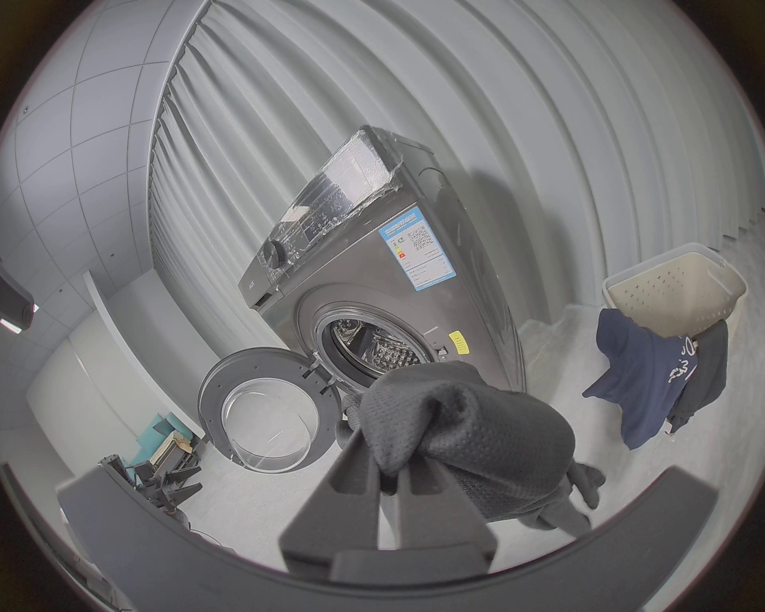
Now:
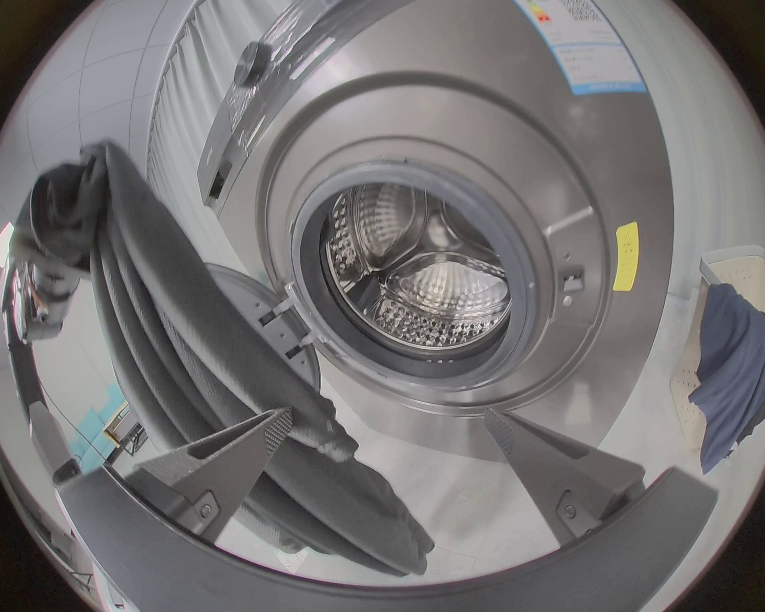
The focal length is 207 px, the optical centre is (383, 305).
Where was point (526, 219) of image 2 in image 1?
[413, 331]
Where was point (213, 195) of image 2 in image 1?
[258, 305]
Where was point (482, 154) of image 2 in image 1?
[389, 311]
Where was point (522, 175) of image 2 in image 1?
[406, 317]
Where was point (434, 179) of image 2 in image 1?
[374, 320]
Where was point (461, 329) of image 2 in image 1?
hidden
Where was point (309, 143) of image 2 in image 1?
[317, 297]
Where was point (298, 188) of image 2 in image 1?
[315, 313]
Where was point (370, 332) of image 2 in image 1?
[367, 371]
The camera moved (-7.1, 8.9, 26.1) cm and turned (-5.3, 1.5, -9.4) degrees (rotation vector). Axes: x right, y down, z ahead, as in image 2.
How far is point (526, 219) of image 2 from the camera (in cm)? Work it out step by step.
Match in image 1: (413, 331)
Lens distortion: too large to triangulate
Depth by eye ≈ 13.6 cm
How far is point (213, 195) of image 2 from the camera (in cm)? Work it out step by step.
Match in image 1: (258, 305)
Lens distortion: too large to triangulate
Depth by eye ≈ 28.6 cm
